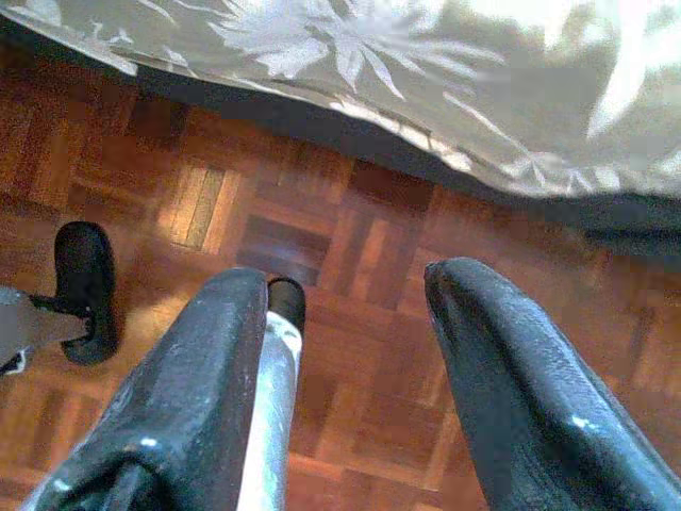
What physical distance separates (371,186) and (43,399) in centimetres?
60.0

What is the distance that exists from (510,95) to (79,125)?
601mm

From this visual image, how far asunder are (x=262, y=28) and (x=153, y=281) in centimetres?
46.2

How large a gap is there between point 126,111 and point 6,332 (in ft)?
1.160

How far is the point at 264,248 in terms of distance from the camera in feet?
2.127

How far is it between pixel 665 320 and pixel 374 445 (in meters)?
0.528

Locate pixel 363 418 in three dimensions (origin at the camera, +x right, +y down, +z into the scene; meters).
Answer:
(0.043, 0.268, 0.681)

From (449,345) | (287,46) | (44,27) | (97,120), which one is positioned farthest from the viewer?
(97,120)

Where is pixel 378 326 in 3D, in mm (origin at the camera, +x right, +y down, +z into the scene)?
(65, 116, 668)

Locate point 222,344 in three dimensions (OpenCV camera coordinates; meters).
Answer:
(-0.017, 0.014, 0.065)

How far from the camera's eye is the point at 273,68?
0.352m

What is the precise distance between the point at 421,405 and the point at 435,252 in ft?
0.808

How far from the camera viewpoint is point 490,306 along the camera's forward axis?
2.86 inches

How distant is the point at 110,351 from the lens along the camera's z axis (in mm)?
627

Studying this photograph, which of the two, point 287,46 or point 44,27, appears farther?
point 44,27

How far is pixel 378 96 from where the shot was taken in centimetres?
35.7

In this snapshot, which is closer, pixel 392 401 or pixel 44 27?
pixel 44 27

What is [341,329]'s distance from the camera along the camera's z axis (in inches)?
26.23

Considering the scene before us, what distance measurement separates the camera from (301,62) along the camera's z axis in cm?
33.0

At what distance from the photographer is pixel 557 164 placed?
361 mm

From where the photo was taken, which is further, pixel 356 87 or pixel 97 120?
pixel 97 120

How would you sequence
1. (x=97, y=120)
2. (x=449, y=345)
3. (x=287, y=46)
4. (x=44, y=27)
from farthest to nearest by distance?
(x=97, y=120), (x=44, y=27), (x=287, y=46), (x=449, y=345)

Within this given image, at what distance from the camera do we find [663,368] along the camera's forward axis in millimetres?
706
